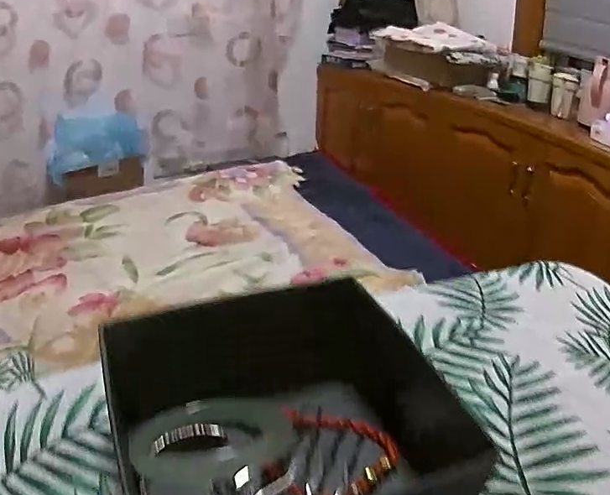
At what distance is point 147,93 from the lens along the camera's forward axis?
193.3 cm

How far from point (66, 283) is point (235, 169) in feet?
2.153

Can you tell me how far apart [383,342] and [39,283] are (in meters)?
0.866

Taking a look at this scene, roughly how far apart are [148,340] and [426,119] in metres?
1.674

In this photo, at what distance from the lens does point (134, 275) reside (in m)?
0.944

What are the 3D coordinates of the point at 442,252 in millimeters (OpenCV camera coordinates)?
(289, 2, 1072)

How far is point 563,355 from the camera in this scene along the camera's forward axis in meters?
0.310

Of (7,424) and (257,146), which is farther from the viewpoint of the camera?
(257,146)

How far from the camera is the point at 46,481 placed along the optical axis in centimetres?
20.0

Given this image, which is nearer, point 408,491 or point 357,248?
point 408,491

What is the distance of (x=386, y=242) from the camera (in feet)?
3.598

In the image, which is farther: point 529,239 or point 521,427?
point 529,239

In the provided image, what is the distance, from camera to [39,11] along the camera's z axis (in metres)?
1.593

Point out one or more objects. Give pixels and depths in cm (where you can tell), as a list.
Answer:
- jewelry box (326, 486): 20.7 cm
- pale green jade bangle (209, 444)
- red cord bracelet (357, 428)

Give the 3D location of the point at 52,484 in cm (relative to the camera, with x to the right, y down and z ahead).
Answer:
(-11.8, 10.4, 19.9)

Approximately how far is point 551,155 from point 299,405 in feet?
4.367

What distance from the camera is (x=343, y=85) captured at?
2.125 m

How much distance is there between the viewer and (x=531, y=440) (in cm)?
24.1
